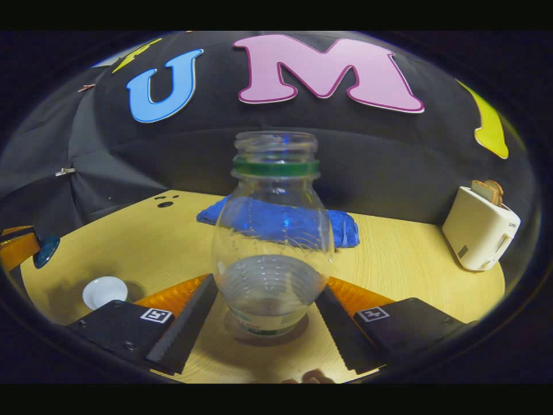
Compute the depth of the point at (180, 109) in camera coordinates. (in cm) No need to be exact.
41 centimetres

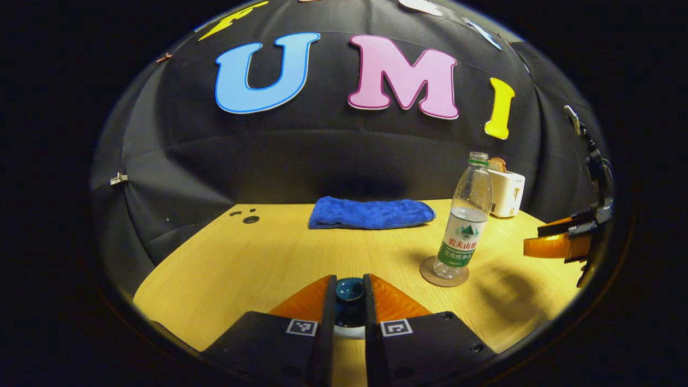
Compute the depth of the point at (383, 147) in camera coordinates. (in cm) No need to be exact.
49 centimetres

